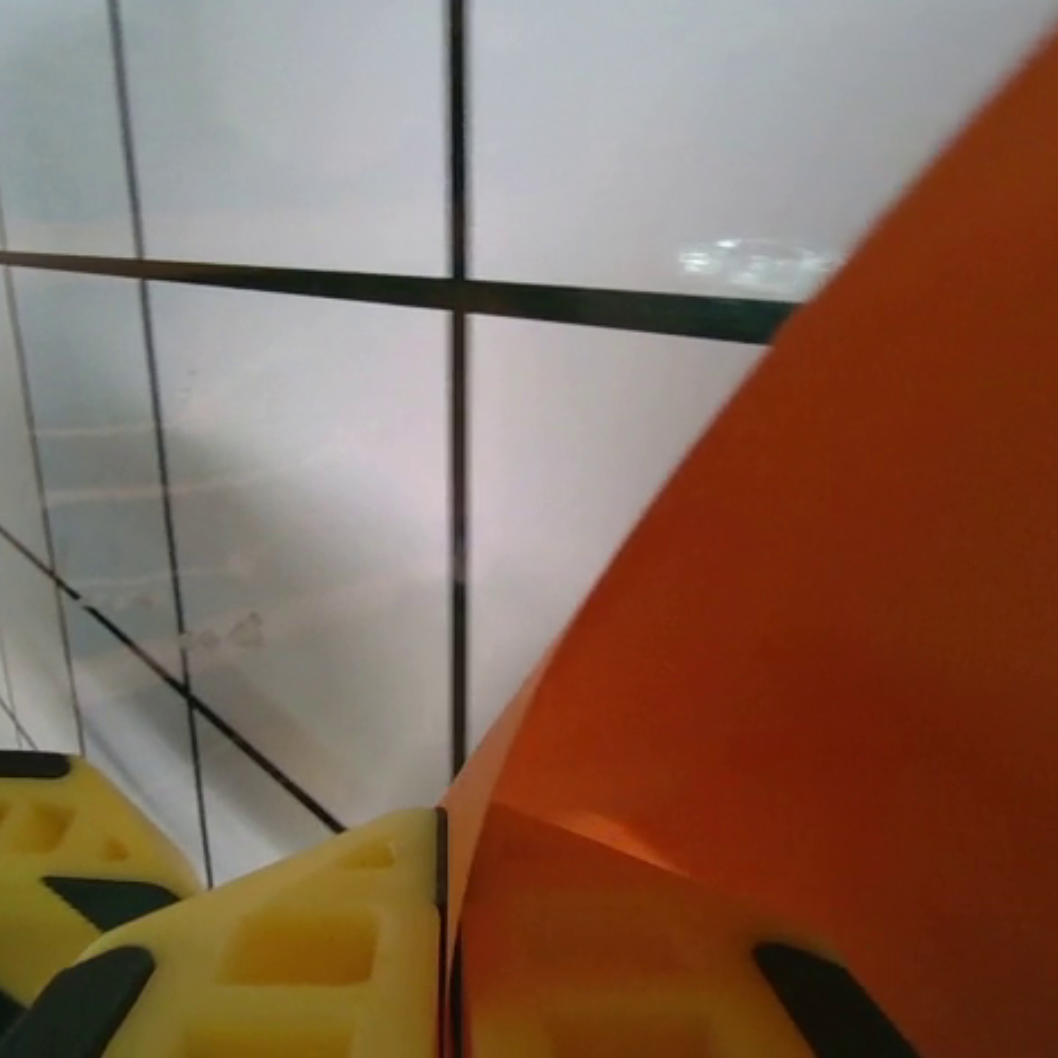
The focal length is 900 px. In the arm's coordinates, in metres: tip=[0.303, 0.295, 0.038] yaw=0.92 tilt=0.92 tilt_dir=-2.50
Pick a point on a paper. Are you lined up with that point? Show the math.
Paper: at (885, 654)
Spot straight below the gripper: (535, 812)
Offset right in the image ≈ 0.033 m
Offset up in the image ≈ 0.026 m
Image right, in the arm's axes = (cos(yaw), sin(yaw)) = (cos(0.92), sin(0.92)) = (0.606, 0.796)
Image up, in the arm's axes = (-sin(yaw), cos(yaw)) = (-0.796, 0.606)
Move = offset right · image right + offset up · image up = 0.033 · (0.606, 0.796) + 0.026 · (-0.796, 0.606) = (-0.001, 0.042) m
New position = tip + move = (0.303, 0.295) + (-0.001, 0.042) = (0.302, 0.337) m
Length of the move = √((-0.001)² + 0.042²) = 0.042 m
Lined up (within 0.02 m)? 0.042 ≥ 0.02, so no
